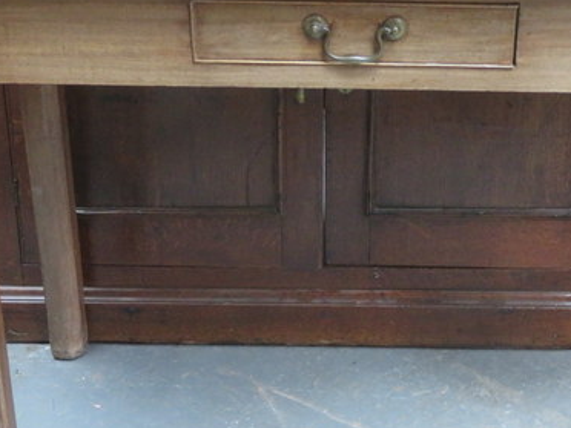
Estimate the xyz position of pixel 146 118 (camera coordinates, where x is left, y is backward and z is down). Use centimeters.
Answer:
(23, -187, -16)

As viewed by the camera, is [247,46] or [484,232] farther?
[484,232]

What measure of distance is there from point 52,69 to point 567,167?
93cm

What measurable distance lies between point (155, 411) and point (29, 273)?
14.2 inches

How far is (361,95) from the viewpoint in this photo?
1821 mm

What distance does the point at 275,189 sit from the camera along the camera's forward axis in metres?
1.91

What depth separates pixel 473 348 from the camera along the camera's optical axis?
1990 mm

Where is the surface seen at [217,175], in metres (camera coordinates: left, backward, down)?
(0.12, -1.91, -0.07)

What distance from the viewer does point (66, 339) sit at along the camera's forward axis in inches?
77.4

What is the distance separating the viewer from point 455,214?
6.24 feet

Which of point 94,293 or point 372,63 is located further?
point 94,293

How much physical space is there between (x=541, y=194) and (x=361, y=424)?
502 mm

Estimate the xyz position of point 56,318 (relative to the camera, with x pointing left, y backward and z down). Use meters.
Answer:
(0.40, -1.95, 0.18)

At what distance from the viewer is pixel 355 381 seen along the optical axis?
1.90 m

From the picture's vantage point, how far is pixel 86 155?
6.24 ft

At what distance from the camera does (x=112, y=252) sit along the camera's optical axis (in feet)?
6.48

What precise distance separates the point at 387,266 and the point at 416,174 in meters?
0.19

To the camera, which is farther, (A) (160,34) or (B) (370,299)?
(B) (370,299)

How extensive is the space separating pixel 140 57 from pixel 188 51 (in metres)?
0.06

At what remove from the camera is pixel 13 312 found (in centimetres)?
201

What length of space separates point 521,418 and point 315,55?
82 centimetres
